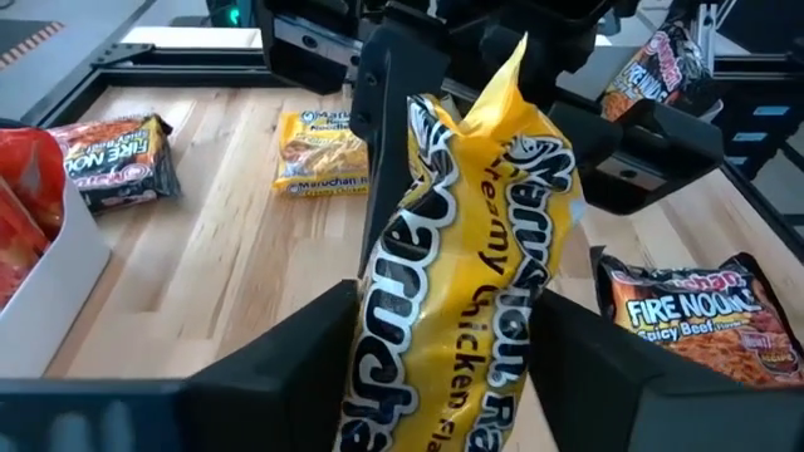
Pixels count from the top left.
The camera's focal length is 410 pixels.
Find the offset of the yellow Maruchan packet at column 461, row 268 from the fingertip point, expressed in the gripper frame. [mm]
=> 1 to the right, 21 up, 24 back
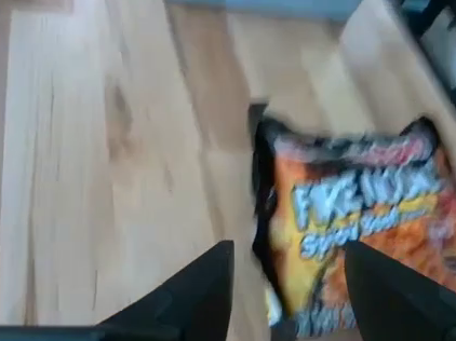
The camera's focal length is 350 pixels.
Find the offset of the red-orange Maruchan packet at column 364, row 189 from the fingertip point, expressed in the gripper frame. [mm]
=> 40 to the right, 0 up, 66 forward
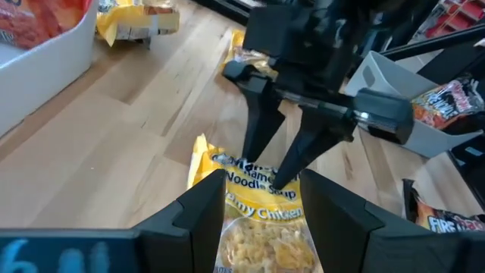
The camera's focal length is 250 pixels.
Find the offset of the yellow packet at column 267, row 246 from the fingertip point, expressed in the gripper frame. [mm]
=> 6 to the right, 73 down, 38 forward
